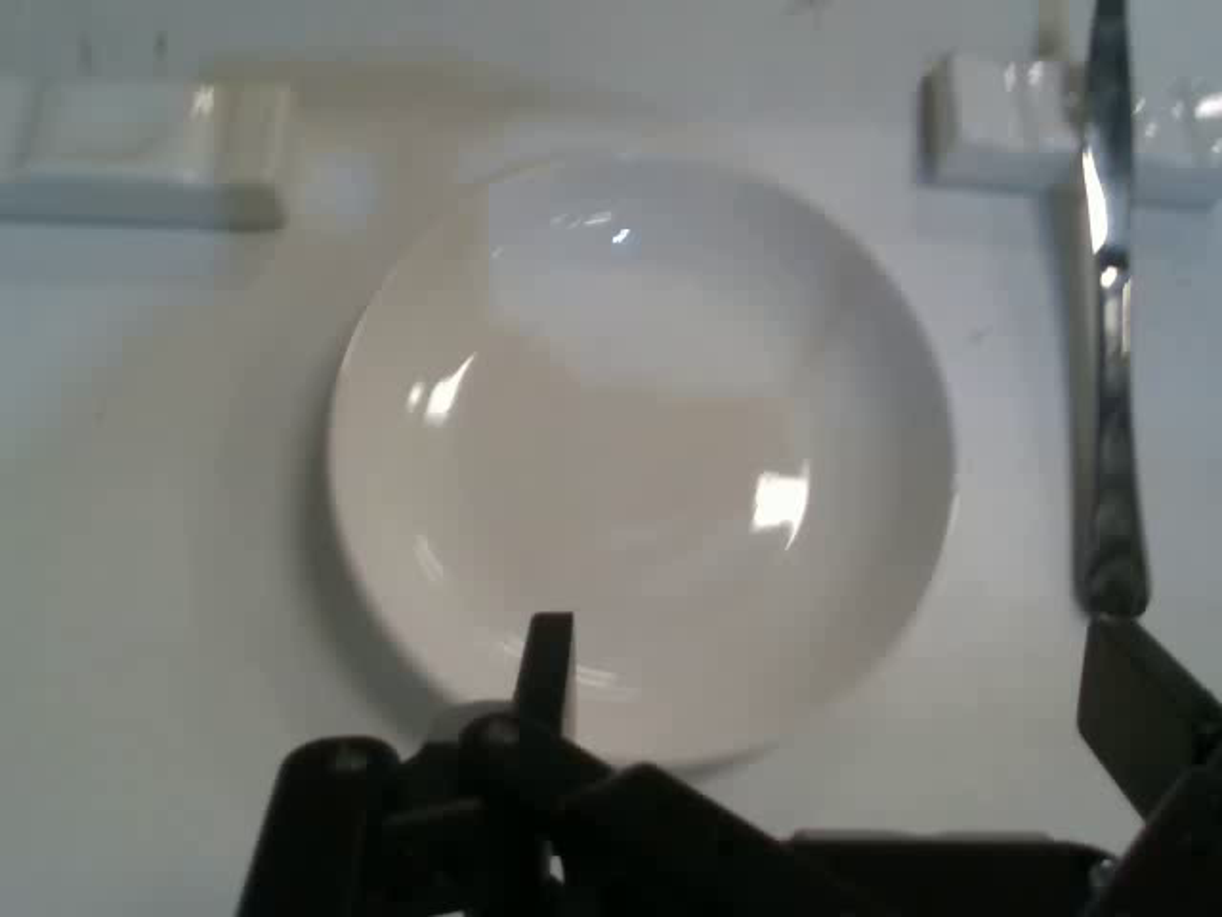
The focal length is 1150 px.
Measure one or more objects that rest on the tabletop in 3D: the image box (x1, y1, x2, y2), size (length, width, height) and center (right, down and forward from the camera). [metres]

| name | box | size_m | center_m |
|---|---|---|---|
| white plate | [330, 159, 953, 764] | [0.175, 0.173, 0.024] | [0.010, -0.005, 0.344] |

